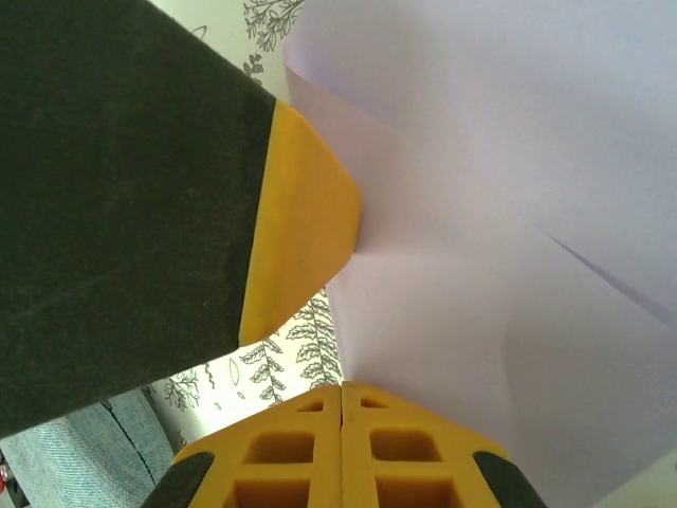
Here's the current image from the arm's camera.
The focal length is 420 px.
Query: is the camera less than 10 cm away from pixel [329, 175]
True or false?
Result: True.
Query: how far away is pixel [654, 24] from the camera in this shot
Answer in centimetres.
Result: 6.0 cm.
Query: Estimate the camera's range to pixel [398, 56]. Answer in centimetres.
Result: 8.4 cm.
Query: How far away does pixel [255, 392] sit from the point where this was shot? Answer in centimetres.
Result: 12.2 cm.
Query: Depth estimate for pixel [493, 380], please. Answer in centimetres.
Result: 7.9 cm.
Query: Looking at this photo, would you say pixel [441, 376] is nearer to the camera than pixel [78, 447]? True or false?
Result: True.
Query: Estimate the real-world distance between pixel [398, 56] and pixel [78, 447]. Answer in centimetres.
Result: 14.4 cm.
